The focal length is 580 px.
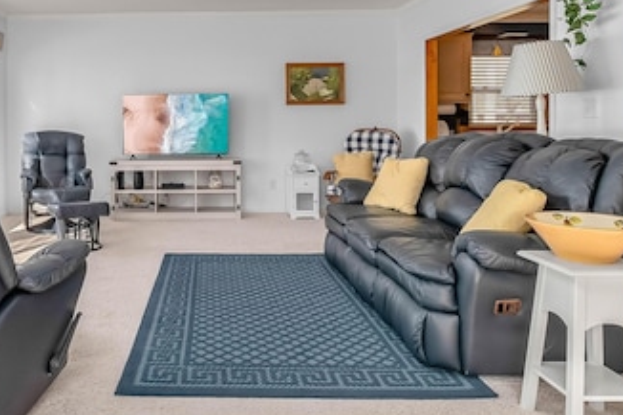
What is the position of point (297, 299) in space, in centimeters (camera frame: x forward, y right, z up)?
(354, -11, -54)

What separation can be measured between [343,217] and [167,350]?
1.67 meters

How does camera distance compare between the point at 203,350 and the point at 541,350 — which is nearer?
the point at 541,350

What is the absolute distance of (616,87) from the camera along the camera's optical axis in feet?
12.1

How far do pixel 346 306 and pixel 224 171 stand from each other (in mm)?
3659

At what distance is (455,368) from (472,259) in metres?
0.48

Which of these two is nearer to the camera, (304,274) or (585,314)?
(585,314)

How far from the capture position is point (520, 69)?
3.64 meters

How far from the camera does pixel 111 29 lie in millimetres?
6348

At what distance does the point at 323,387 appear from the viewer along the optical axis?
2.42 meters

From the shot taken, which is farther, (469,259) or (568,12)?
(568,12)

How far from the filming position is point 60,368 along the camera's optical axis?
216 centimetres

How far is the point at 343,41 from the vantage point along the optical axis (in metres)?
6.84

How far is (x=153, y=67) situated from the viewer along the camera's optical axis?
255 inches

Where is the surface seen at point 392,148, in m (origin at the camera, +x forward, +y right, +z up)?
(6.43, 0.83, 0.66)

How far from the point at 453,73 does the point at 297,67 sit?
176 centimetres

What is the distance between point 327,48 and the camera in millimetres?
6819

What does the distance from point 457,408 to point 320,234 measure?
3427mm

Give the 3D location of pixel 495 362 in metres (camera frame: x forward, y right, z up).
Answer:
(2.59, 0.73, -0.62)

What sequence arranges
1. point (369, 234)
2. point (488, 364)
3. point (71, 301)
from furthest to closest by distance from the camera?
point (369, 234)
point (488, 364)
point (71, 301)

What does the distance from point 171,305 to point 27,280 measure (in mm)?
1587

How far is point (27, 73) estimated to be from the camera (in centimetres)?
626

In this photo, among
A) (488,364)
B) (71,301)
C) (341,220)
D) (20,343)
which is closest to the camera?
(20,343)
